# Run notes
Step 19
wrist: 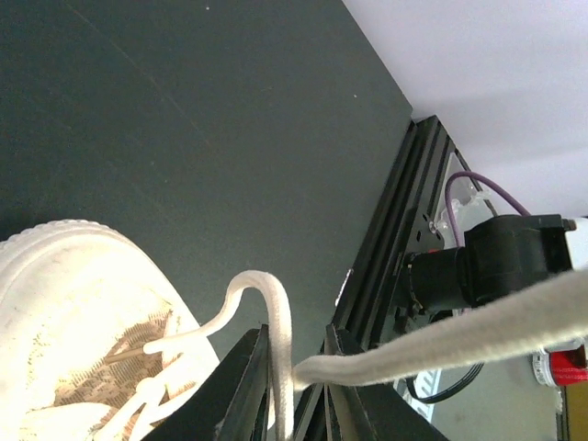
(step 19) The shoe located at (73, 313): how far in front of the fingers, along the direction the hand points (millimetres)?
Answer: Approx. 44 mm.
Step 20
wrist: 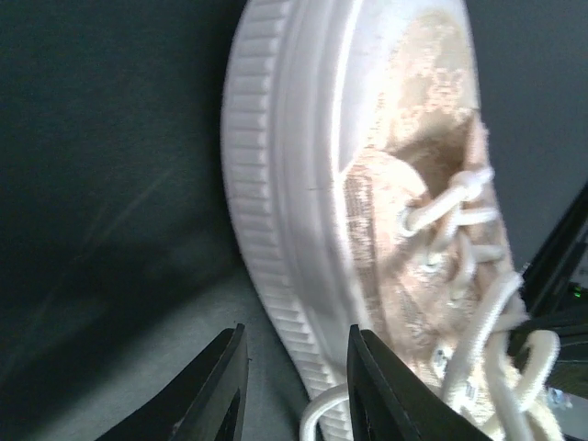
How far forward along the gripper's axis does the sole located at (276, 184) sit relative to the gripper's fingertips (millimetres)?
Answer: Approx. 24 mm.
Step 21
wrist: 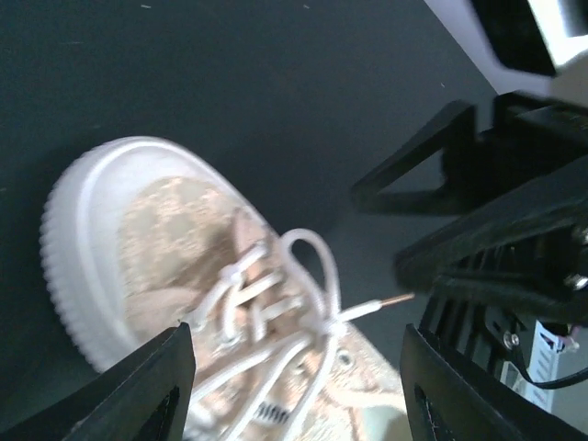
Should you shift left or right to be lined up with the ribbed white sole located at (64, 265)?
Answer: Left.
